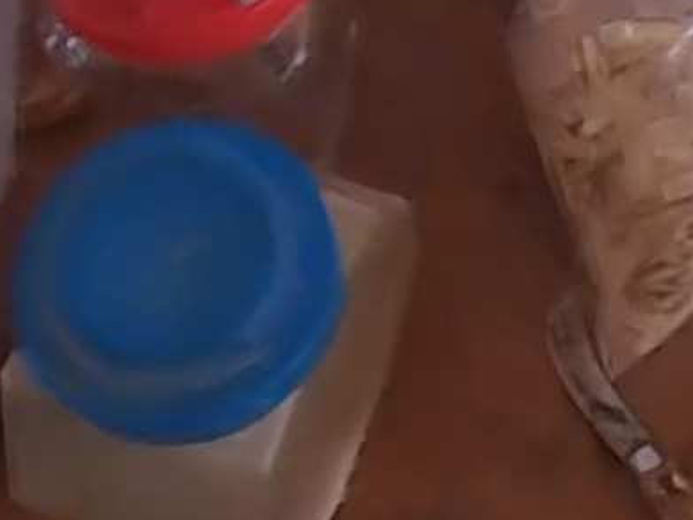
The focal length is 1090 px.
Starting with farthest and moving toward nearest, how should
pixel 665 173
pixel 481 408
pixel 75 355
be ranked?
pixel 481 408 → pixel 665 173 → pixel 75 355

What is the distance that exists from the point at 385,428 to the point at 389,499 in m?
0.032

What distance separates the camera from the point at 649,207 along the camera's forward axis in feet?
1.511

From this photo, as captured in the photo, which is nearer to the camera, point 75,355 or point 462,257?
point 75,355

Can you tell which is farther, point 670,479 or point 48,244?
point 670,479

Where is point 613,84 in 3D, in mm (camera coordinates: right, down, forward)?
(122, -80, 490)

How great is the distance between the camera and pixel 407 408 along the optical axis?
50.9cm

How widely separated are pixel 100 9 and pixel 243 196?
0.371 ft

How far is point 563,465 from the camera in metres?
0.497

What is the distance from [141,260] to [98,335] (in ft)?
0.086

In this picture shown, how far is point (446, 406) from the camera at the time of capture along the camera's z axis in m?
0.509

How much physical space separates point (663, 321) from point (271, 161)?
9.05 inches

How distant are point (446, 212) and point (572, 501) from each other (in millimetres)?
145

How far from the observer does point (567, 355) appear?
509mm

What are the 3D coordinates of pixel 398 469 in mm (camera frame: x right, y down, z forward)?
(24, 95, 501)

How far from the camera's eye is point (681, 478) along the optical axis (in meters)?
0.467

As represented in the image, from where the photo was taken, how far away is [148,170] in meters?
0.354

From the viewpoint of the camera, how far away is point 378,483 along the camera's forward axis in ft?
1.638

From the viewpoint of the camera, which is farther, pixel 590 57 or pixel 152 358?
pixel 590 57

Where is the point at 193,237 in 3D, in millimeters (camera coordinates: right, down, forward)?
(-48, -7, 350)

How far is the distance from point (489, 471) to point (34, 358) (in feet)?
0.764

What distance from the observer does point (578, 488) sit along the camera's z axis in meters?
0.493

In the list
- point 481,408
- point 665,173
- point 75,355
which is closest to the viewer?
point 75,355
